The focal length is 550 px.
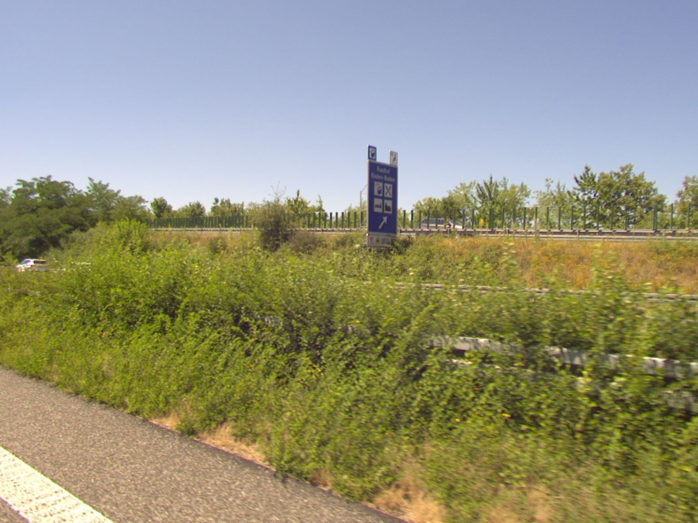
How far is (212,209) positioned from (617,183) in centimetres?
4912

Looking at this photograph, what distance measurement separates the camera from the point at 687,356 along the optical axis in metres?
3.44

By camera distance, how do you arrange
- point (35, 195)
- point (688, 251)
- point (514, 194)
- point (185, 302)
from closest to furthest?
point (185, 302) → point (688, 251) → point (514, 194) → point (35, 195)

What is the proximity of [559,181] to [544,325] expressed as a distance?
3680 centimetres

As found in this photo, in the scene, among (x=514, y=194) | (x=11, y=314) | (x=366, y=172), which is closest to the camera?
(x=11, y=314)

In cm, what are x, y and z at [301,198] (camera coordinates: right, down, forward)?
(-530, -681, 6061)

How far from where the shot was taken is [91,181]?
72703 mm

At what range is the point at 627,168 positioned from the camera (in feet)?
116

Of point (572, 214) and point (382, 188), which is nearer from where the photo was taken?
point (382, 188)

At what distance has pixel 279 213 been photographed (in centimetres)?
4268

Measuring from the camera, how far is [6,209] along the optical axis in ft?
252

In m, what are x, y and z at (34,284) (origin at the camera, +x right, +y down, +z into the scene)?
(-6.17, 0.43, 10.62)

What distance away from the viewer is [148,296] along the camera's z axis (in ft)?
24.7

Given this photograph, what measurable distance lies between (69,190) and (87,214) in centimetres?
562

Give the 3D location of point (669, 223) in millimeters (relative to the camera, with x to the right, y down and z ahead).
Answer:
(18483, -2174, 32239)

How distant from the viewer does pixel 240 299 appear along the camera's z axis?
612 centimetres

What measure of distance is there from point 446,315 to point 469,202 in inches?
1536

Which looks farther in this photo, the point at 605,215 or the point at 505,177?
the point at 505,177

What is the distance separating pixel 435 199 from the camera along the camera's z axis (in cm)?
4683

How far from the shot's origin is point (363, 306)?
510 cm

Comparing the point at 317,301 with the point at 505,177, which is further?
the point at 505,177

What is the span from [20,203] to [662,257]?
73.6 m

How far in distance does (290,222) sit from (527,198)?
1811cm
